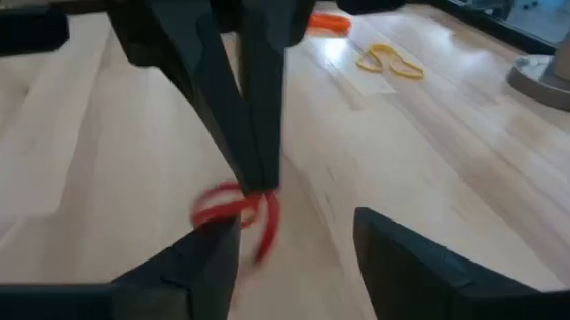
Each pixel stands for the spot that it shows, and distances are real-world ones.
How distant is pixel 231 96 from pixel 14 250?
13.8 centimetres

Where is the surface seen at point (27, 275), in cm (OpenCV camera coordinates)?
(-11.2, 5.0, 13.8)

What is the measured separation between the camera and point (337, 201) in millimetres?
196

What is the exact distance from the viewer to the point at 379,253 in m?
0.09

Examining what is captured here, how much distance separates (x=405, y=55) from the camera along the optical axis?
401 millimetres

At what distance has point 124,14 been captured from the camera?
10.4 cm

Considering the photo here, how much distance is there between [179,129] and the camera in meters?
0.24

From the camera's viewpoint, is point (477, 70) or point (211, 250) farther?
point (477, 70)

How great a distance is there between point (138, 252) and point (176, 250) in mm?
98

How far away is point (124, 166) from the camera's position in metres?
0.20

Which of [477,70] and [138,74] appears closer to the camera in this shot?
[138,74]

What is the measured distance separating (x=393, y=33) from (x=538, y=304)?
0.48 m

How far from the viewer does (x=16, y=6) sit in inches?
4.57

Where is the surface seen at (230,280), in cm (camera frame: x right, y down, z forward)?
(-1.5, 3.2, 8.7)

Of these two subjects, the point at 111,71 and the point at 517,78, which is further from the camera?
the point at 517,78

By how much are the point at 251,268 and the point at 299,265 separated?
23mm

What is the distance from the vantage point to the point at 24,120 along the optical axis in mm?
224
